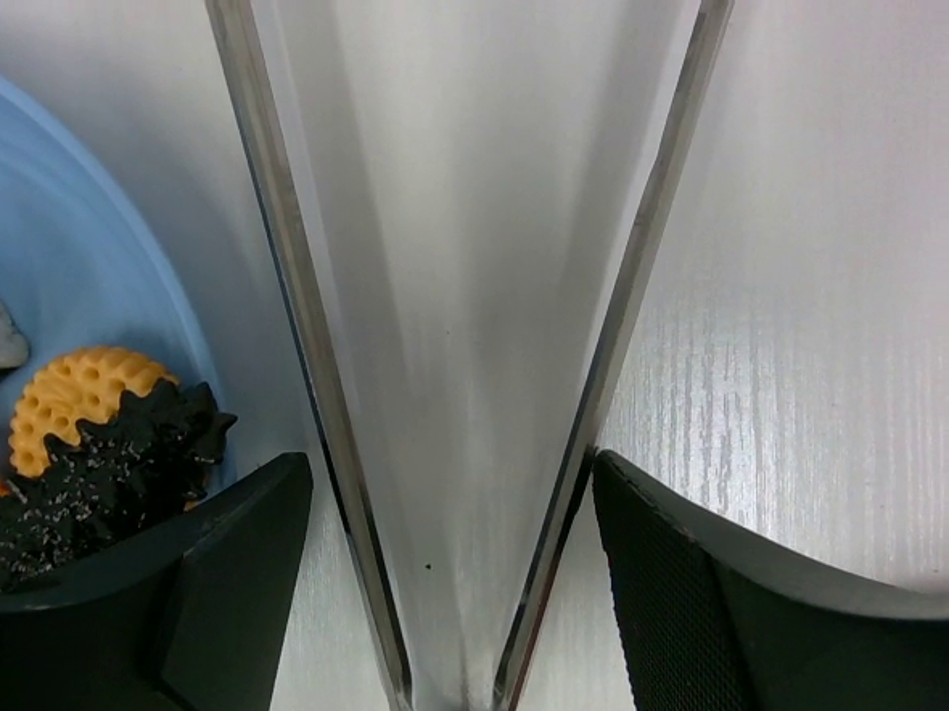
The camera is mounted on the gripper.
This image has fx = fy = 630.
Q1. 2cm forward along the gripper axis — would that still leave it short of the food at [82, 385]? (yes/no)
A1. No.

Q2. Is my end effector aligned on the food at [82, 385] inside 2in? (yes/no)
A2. No.

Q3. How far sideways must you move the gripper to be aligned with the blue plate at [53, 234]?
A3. Left 9.5cm.

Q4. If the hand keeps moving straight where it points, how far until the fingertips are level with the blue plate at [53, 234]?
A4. About 4.2cm.

